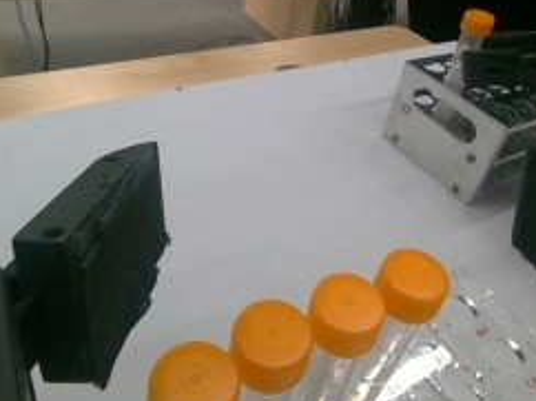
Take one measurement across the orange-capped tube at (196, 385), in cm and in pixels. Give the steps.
True size ≈ 2.0 cm
Edges: (149, 385), (238, 385)
Size in the image = 238 − 149 = 89 px
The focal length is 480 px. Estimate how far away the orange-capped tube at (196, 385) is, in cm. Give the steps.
Distance from the camera = focal length × true size / size in the image = 480 × 2.0 / 89 = 10.8 cm
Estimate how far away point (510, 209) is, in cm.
37.6
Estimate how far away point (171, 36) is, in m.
2.104
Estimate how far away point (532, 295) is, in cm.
30.7
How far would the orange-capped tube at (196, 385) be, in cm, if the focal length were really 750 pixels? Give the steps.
Distance from the camera = focal length × true size / size in the image = 750 × 2.0 / 89 = 16.9 cm
